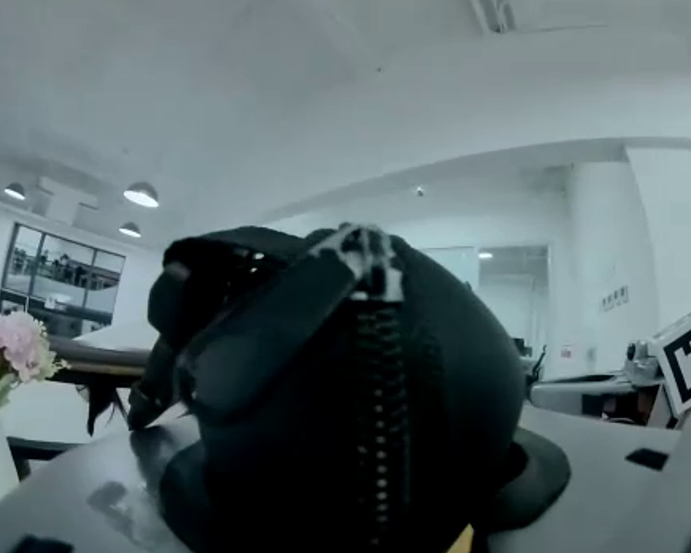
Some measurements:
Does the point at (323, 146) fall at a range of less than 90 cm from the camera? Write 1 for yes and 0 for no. 0
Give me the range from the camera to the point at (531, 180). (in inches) 97.1 in
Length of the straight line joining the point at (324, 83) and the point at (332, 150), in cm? 100.2 cm
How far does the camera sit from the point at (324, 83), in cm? 216.0 cm
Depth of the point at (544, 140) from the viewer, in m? 0.900 m
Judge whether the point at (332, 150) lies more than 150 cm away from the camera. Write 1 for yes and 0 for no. 1
